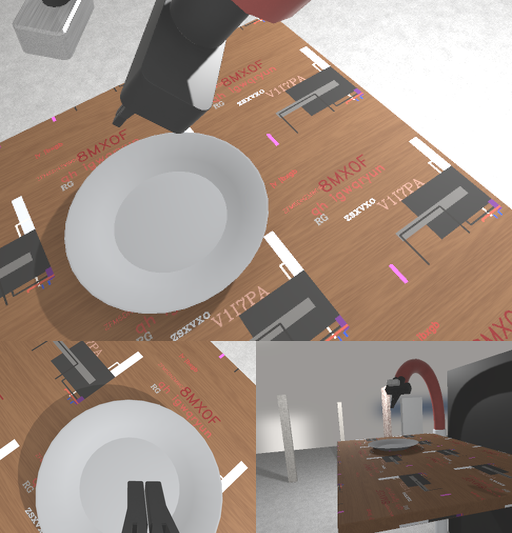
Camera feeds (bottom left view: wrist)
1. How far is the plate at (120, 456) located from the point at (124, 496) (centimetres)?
5.8 cm
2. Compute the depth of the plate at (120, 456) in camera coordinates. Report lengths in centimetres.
29.9 cm
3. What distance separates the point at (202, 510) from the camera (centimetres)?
27.5 cm
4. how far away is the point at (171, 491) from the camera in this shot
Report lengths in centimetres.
29.1 cm
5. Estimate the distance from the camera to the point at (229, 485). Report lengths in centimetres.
30.0 cm
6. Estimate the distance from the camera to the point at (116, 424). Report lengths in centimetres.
30.3 cm
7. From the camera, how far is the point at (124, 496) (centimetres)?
28.6 cm
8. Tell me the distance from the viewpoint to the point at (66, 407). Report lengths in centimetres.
31.8 cm
